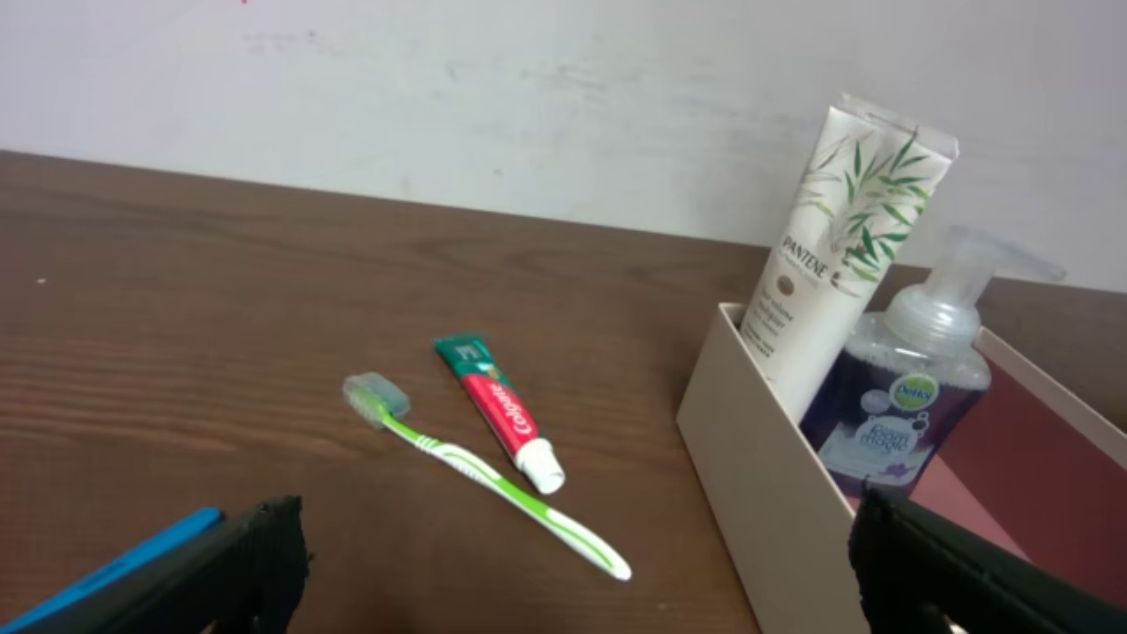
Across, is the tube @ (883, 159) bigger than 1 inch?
yep
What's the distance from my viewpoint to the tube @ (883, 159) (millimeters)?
The camera is 238 millimeters from the tube @ (883, 159).
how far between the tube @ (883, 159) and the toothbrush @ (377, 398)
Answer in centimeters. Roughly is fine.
It's about 28 centimeters.
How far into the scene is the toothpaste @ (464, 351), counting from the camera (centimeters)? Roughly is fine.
Somewhere near 38 centimeters.
